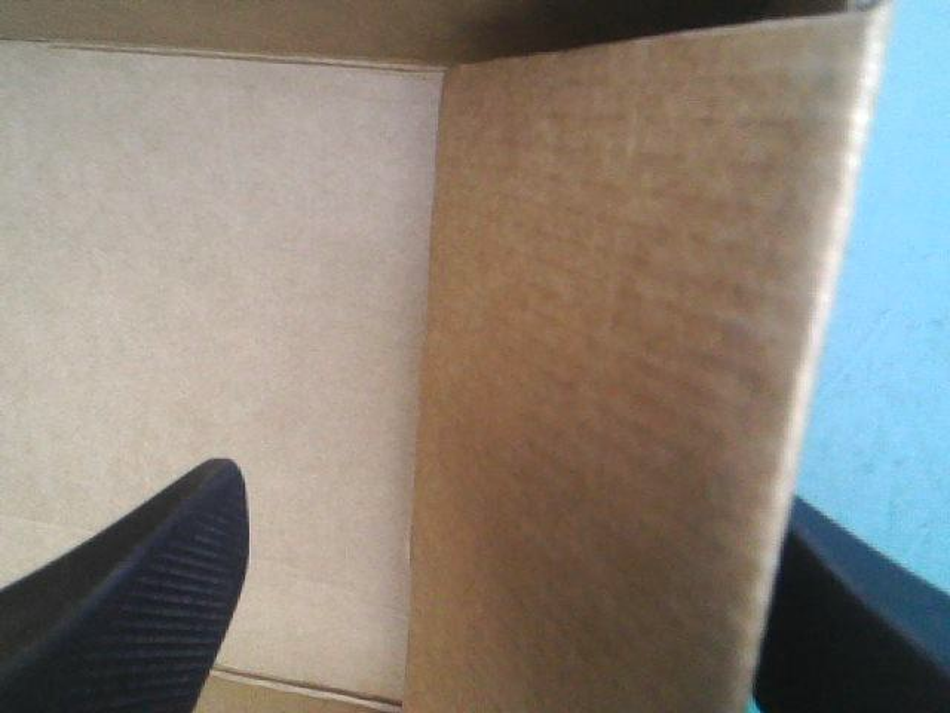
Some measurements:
From the tips of the fingers, how far is it to the box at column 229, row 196?
A: 13 cm
B: 5 cm
C: 8 cm
D: 20 cm
-> A: 13 cm
